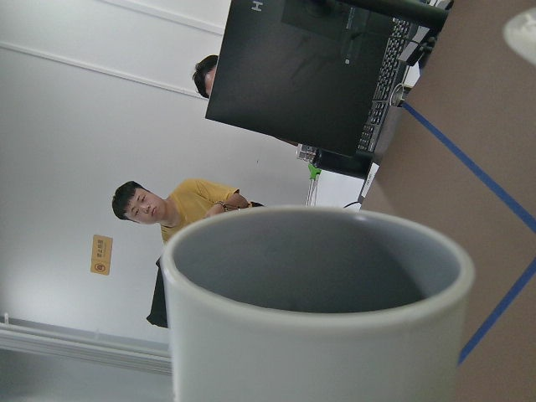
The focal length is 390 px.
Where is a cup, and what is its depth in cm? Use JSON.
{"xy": [296, 303], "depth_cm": 14.6}
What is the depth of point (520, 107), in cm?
42.4
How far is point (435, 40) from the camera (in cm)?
75.2
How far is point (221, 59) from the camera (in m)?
0.728
